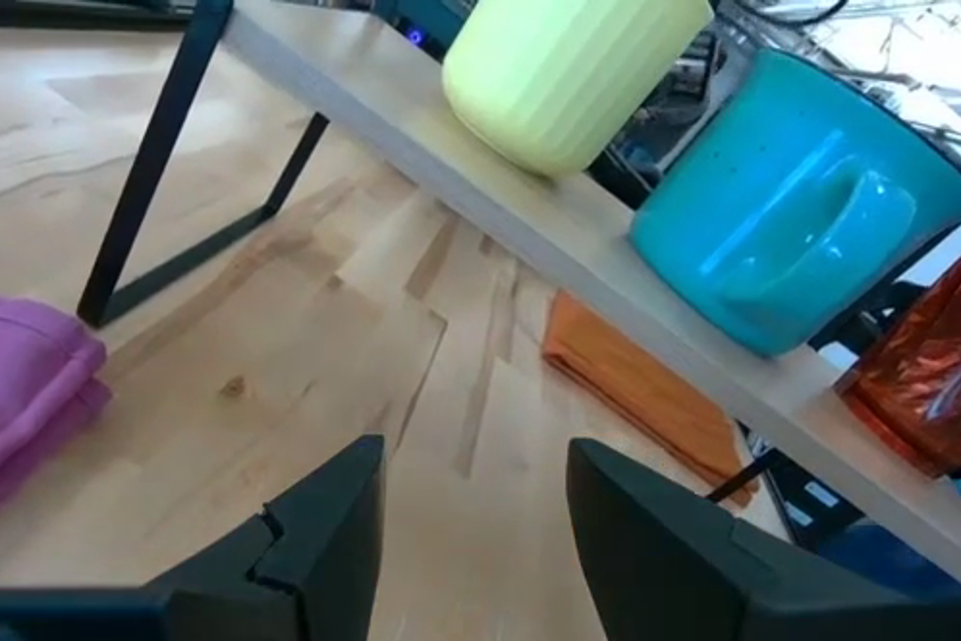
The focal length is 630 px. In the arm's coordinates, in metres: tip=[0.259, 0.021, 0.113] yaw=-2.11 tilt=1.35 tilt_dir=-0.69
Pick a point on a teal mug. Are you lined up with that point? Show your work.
Teal mug: at (809, 190)
Where the gripper would land if it went straight down: (419, 524)
Gap right in the picture ≈ 0.148 m
Gap up in the picture ≈ 0.190 m
Picture right, in the arm's axes = (cos(yaw), sin(yaw)) = (cos(-2.11), sin(-2.11)) = (-0.513, -0.858)
Picture up, in the arm's axes = (-sin(yaw), cos(yaw)) = (0.858, -0.513)
Move = gap right × picture right + gap up × picture up = 0.148 × (-0.513, -0.858) + 0.190 × (0.858, -0.513) = (0.087, -0.224) m
Goal = tip + move = (0.259, 0.021) + (0.087, -0.224) = (0.346, -0.203) m
Distance to move = √(0.087² + (-0.224)²) = 0.240 m
Lined up (within 0.02 m)? 0.240 ≥ 0.02, so no
